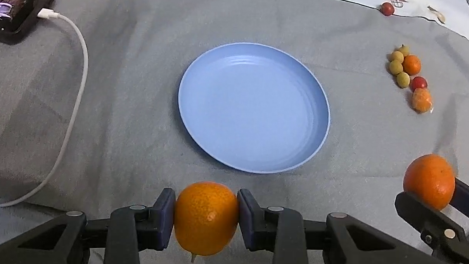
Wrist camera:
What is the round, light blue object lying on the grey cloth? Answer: It is an empty plate.
Give me the width of the blue plate near (309,133), please. Use centimeters. No need to be exact. Answer: 20 cm.
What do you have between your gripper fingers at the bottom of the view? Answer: I have a round orange fruit, which looks like an orange or a mandarin, between my fingers.
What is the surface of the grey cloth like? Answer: Plain, with wrinkles and creases
